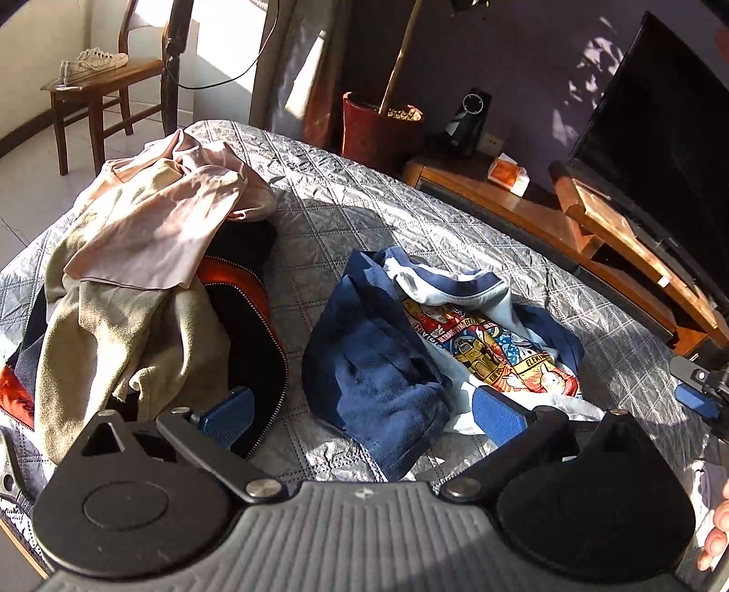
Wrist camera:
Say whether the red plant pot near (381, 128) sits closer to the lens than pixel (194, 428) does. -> No
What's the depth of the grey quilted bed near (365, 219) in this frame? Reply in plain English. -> Along the camera's viewing axis, the grey quilted bed near (365, 219) is 17.1 in out.
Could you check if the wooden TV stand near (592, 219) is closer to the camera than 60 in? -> Yes
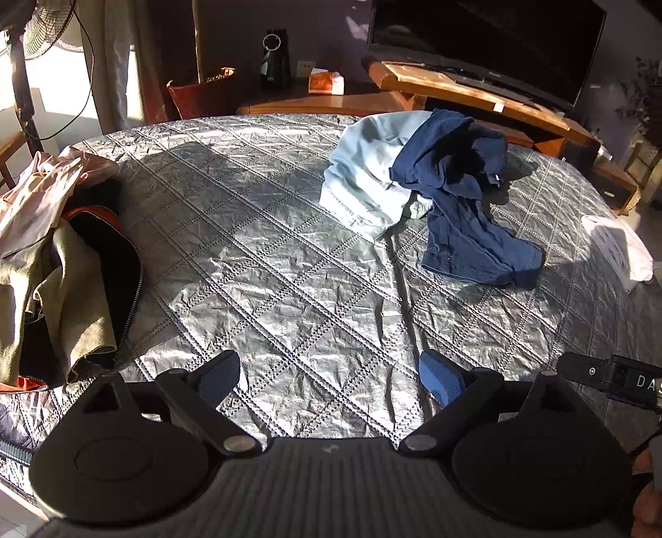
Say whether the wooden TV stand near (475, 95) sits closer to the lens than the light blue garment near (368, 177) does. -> No
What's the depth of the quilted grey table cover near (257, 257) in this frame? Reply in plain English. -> Along the camera's viewing axis, the quilted grey table cover near (257, 257) is 11.7 in out.
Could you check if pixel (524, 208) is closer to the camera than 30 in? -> Yes
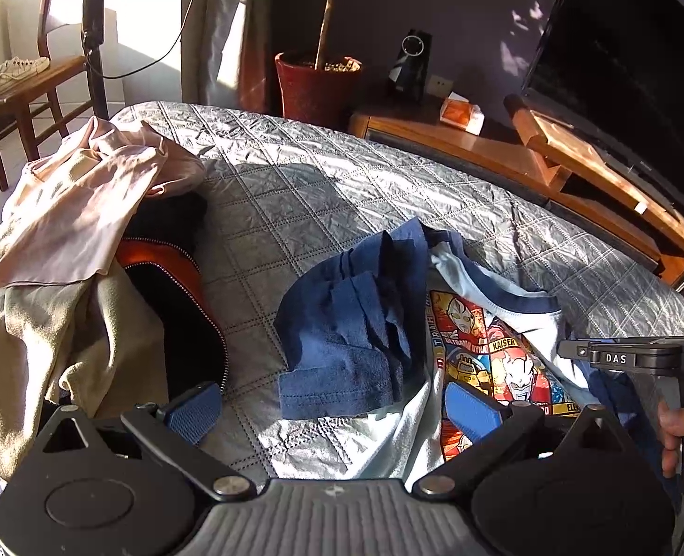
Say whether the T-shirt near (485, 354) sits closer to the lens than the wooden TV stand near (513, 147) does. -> Yes
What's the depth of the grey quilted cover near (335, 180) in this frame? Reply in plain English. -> Along the camera's viewing axis, the grey quilted cover near (335, 180) is 16.3 in out.
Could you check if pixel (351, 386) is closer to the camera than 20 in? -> Yes
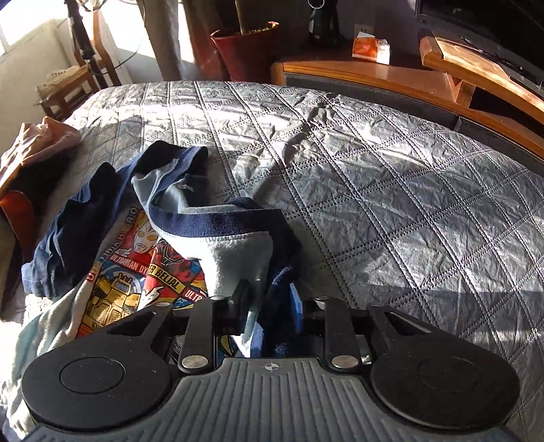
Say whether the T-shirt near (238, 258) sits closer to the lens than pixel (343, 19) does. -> Yes
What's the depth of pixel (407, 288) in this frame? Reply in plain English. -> Along the camera's viewing axis, pixel (407, 288) is 6.4 in out.
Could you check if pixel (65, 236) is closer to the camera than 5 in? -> No
